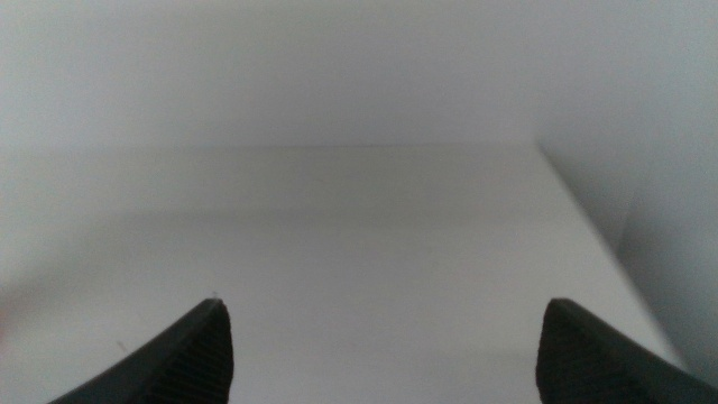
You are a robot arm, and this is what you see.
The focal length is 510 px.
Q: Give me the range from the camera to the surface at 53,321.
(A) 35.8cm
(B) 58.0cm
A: A
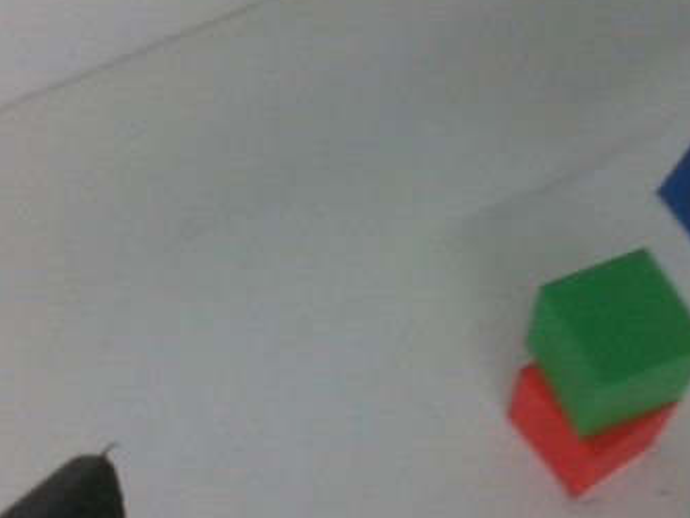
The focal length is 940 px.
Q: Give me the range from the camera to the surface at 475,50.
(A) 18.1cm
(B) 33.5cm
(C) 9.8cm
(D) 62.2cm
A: D
